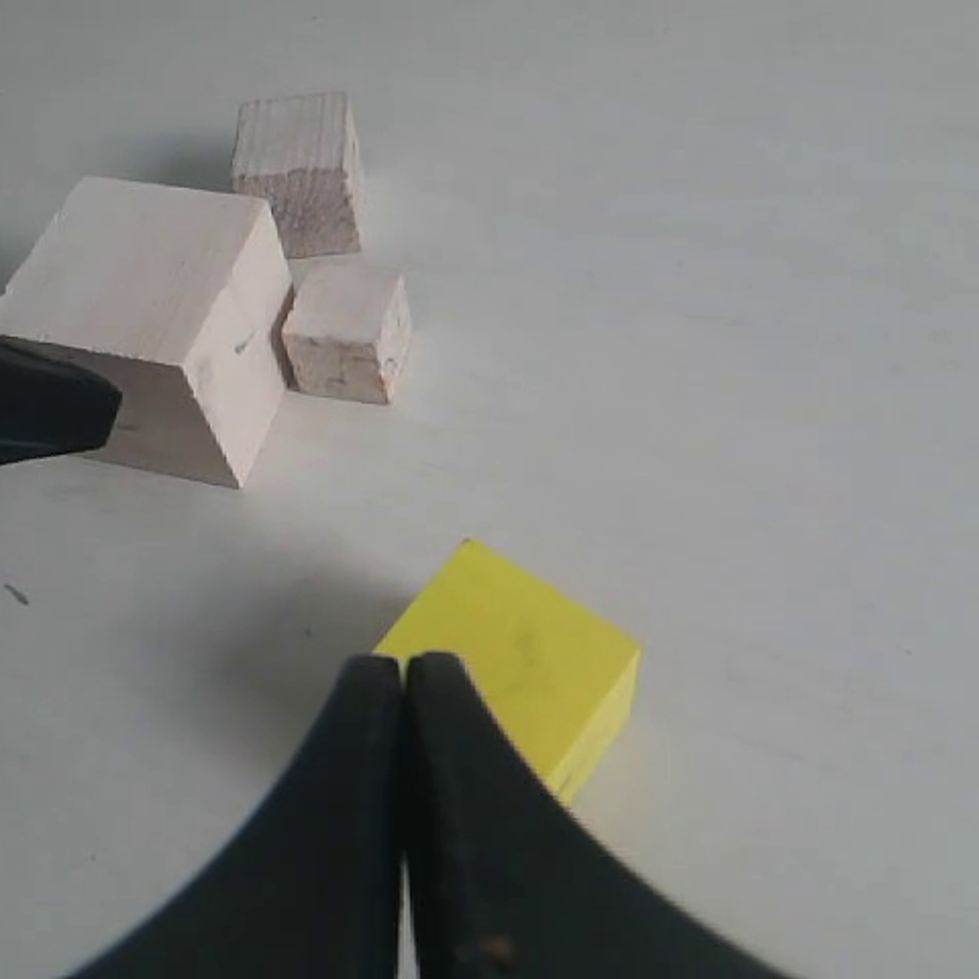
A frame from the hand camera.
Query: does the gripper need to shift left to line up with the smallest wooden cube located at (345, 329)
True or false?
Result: true
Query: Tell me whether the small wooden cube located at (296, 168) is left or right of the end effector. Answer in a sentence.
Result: Pretty sure it's left.
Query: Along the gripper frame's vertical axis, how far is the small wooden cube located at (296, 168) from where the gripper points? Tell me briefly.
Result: Estimate: 37 mm up.
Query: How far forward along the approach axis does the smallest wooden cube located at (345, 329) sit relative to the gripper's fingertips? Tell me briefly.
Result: Around 273 mm to go.
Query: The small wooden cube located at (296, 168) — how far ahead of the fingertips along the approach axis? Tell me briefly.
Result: Approximately 333 mm.
